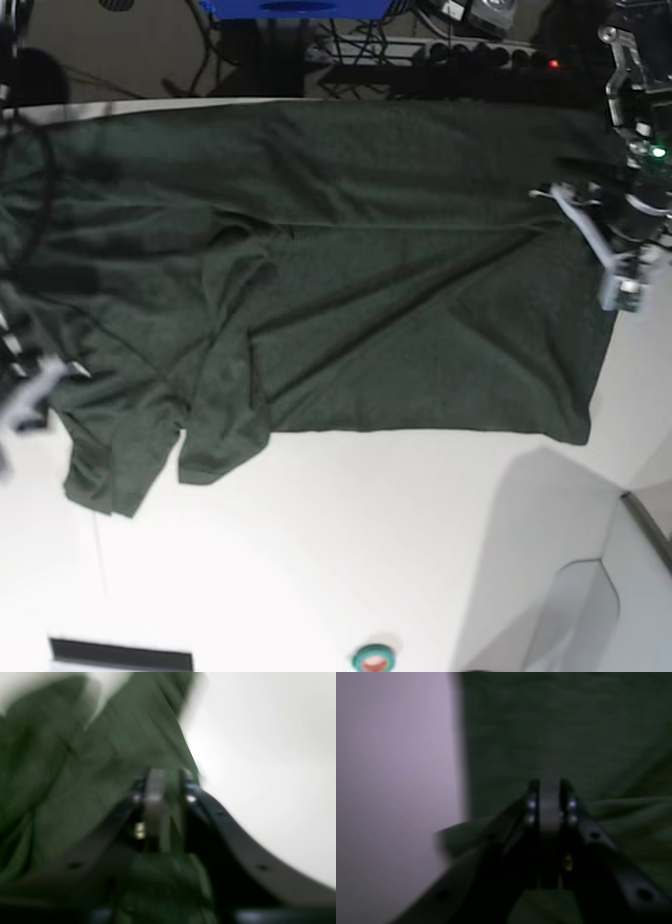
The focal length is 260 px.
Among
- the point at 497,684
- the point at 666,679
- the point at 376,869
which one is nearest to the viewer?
the point at 666,679

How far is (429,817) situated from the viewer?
0.722ft

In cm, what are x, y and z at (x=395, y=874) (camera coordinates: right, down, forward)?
(-9.3, 6.7, 24.1)

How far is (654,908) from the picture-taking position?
5.1 centimetres

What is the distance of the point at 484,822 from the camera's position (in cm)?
19.5

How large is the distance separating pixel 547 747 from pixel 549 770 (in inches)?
0.62

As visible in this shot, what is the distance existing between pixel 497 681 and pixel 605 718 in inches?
3.16

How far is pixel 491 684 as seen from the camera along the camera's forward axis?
0.190m

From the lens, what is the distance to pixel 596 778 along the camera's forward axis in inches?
6.34

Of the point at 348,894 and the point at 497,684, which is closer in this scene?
the point at 497,684

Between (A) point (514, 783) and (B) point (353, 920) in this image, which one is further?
(B) point (353, 920)

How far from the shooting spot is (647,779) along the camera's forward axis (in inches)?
5.81

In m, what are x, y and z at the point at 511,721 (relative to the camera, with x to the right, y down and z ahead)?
(0.007, -0.053, 0.184)

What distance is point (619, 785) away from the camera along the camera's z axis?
155 millimetres

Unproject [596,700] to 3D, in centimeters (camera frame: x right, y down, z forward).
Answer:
(5.9, -6.2, 15.9)

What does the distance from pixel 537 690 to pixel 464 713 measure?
5.8cm

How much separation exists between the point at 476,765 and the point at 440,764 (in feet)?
0.104

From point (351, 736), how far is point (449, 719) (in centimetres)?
10.3

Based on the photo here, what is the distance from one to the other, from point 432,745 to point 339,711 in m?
0.106

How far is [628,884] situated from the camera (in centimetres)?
5.9

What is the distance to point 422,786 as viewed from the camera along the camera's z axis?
221 mm

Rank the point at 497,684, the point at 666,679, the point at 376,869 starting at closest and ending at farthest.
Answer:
the point at 666,679, the point at 497,684, the point at 376,869

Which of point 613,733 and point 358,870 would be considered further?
point 358,870
